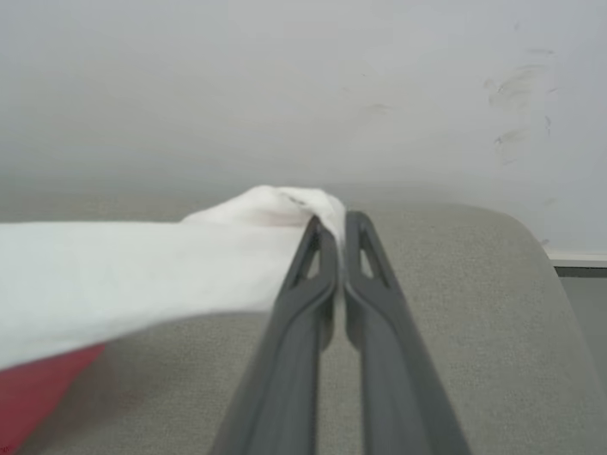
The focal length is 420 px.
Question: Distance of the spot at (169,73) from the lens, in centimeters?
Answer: 60.0 centimeters

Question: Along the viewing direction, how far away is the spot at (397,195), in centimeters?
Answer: 72.9 centimeters

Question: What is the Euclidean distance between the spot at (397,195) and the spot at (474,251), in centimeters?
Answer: 24.1 centimeters

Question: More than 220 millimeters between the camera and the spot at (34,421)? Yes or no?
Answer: yes

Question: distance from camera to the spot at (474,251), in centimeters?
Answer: 50.9 centimeters

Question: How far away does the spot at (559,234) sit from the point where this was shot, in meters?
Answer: 0.778 meters

